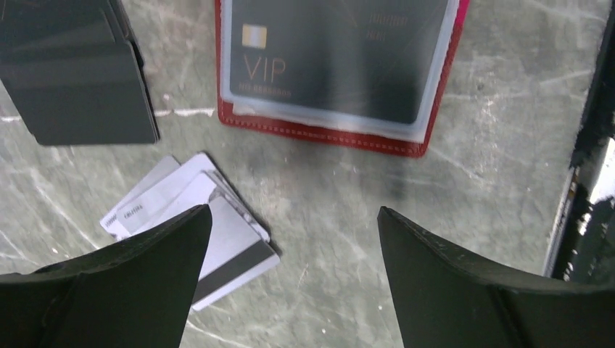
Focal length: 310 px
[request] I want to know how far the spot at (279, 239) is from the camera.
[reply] Depth: 7.4 inches.
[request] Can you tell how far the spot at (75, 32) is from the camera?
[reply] It's roughly 6.3 inches from the lens.
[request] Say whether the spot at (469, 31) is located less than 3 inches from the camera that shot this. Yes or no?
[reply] no
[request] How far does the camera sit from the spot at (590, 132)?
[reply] The camera is 5.2 inches from the spot at (590, 132).
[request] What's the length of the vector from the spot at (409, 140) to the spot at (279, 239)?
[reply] Best guess: 3.7 inches.
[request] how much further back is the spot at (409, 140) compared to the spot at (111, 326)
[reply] 2.6 inches behind.
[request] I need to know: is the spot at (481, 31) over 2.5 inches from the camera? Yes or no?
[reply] yes
